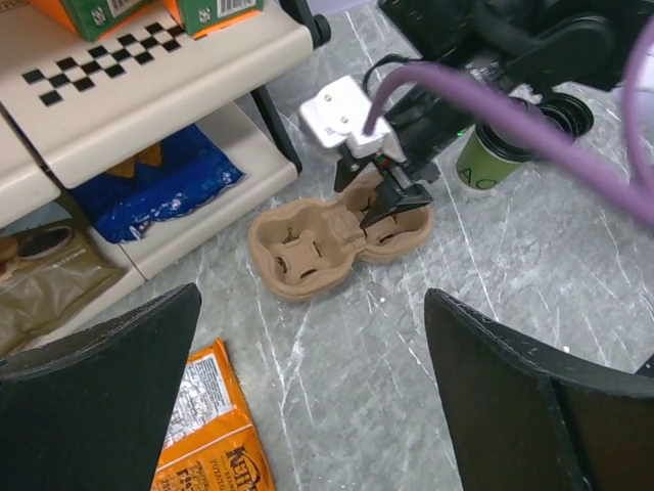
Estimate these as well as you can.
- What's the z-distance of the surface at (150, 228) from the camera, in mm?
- Somewhere near 466 mm.
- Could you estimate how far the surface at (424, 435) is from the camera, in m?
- Around 0.445 m.
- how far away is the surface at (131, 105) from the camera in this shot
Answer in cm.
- Maybe 29.1 cm.
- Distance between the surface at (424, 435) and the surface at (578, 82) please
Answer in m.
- The distance is about 0.372 m.
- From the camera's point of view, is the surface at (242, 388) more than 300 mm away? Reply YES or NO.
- YES
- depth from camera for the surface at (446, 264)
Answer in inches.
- The camera is 20.9 in from the surface at (446, 264).
